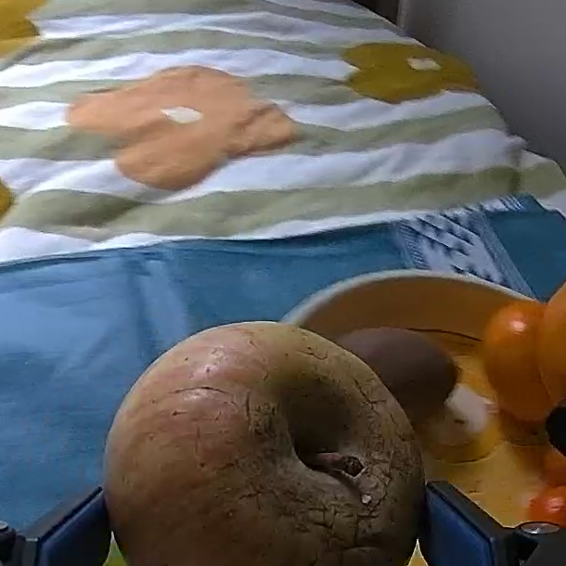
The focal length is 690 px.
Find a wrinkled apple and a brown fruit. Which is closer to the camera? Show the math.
Wrinkled apple: pixel (264, 486), depth ≈ 11.9 cm
Brown fruit: pixel (399, 361), depth ≈ 31.3 cm
Depths: 11.9 < 31.3
Answer: wrinkled apple
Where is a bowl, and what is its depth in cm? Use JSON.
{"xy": [390, 291], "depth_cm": 36.0}
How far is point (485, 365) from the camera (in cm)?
33.2
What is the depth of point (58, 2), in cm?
106.1
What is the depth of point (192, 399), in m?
0.124
